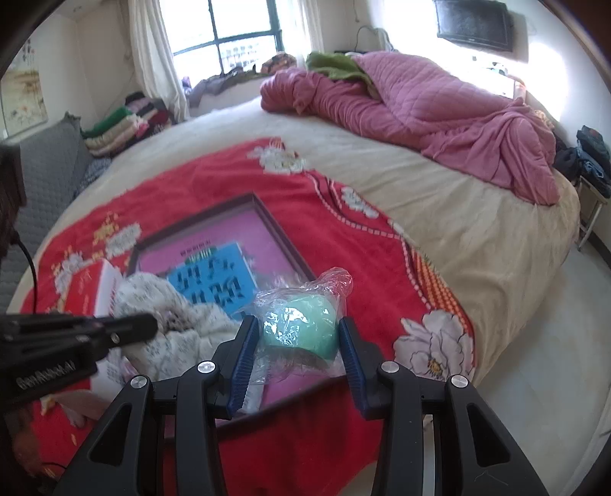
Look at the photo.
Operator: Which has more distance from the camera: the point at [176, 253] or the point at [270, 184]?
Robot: point at [270, 184]
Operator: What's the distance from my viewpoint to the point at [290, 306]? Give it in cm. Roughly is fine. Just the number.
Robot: 11
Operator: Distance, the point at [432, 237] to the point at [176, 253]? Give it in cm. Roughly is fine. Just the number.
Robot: 37
